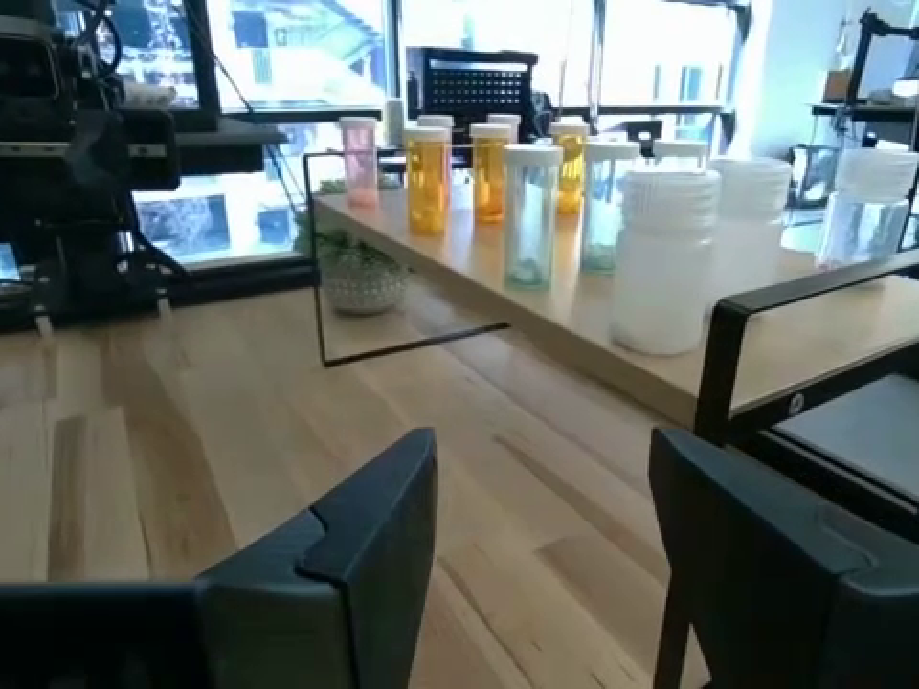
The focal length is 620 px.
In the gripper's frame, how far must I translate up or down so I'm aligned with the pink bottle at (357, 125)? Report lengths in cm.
4.8 cm up
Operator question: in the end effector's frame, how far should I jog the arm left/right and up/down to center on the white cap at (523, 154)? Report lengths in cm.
0.1 cm right, then 3.9 cm up
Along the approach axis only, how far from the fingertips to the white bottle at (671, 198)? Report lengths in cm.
10.8 cm
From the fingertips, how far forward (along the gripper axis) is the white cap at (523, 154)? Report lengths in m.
0.177 m
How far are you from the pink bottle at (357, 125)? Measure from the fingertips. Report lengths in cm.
38.6 cm
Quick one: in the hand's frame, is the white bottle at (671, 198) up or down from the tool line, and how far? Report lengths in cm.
3.0 cm up
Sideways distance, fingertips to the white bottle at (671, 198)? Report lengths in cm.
4.6 cm right
